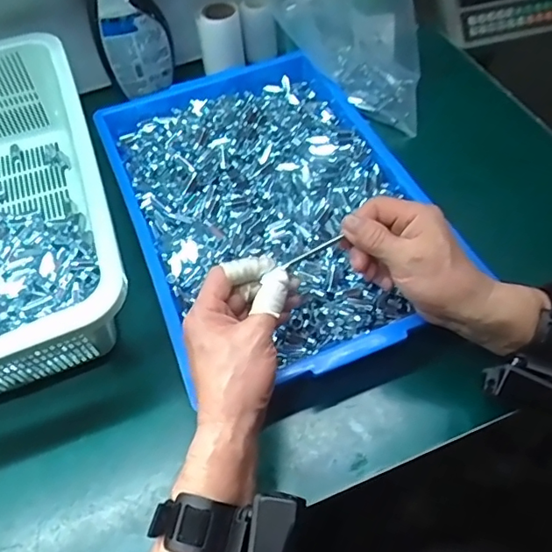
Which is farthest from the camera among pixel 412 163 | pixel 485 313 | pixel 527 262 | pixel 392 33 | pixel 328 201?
pixel 527 262

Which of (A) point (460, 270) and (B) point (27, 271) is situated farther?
(B) point (27, 271)

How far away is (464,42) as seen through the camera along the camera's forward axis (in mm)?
1149

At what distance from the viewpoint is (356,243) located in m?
0.462

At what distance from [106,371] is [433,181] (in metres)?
0.534

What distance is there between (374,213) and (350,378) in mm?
154

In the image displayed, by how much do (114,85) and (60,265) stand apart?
297mm

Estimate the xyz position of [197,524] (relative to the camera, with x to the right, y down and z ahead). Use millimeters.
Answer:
(-50, 157, 356)

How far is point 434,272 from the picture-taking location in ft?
1.431

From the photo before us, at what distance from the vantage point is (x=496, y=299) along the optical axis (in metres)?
0.439

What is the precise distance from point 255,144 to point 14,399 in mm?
354

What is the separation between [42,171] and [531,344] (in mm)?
574

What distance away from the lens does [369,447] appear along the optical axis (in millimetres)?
480

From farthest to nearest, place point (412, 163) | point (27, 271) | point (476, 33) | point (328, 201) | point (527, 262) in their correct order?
point (476, 33) > point (527, 262) > point (412, 163) > point (328, 201) > point (27, 271)

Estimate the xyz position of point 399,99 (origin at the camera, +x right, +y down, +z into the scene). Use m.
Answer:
(0.159, -0.229, 0.728)

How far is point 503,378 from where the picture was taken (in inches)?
17.64

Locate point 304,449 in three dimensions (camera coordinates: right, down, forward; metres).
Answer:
(0.024, 0.148, 0.478)

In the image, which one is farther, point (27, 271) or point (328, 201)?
point (328, 201)

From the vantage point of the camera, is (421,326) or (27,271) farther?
(27,271)

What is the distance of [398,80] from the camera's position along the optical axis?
0.723m

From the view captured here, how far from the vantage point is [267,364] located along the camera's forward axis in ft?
1.330

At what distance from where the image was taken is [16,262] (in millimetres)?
549

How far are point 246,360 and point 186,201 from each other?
24.2 centimetres
